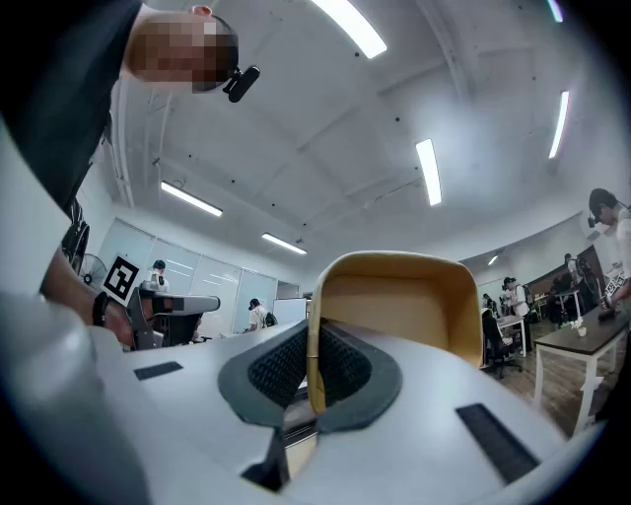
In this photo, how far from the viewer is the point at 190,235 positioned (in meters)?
3.076

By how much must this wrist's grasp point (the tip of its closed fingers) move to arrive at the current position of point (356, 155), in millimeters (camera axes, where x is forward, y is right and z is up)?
(2275, 722, 1734)

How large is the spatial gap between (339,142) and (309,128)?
1.822 ft

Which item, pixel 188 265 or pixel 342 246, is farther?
pixel 342 246

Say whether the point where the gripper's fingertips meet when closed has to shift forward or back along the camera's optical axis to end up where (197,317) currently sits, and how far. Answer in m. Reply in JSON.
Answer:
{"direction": "forward", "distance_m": 0.112}

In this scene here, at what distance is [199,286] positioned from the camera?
9.770 ft

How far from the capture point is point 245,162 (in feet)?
8.310

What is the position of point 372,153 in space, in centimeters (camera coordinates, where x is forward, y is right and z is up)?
(229.3, 98.4, 169.3)

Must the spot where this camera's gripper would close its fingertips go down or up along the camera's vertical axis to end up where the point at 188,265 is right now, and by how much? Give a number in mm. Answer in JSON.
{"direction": "down", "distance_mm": 347}

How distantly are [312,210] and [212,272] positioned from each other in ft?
9.784

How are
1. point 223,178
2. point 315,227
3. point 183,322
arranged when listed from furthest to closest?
point 315,227 > point 223,178 > point 183,322

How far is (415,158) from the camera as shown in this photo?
85.49 inches

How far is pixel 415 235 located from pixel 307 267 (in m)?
3.542

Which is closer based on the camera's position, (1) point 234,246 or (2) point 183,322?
(2) point 183,322

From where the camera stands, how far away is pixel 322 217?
12.900 feet

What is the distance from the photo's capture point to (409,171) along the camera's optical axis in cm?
243.7

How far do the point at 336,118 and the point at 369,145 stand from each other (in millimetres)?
711

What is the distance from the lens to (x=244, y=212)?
3652mm

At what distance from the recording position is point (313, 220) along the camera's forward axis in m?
4.054

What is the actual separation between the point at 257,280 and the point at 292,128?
3778 millimetres

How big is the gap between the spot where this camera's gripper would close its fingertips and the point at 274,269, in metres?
4.686

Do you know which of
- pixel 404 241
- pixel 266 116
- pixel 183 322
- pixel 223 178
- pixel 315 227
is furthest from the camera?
pixel 315 227

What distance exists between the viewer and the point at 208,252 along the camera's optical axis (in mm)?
3315

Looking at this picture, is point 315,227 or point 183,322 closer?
point 183,322

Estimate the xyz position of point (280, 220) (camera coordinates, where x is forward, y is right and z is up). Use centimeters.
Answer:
(385.1, -95.1, 75.6)

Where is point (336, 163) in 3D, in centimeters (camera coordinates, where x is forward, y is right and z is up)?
(256.3, 37.8, 160.7)

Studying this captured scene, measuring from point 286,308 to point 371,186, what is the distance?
347.3 cm
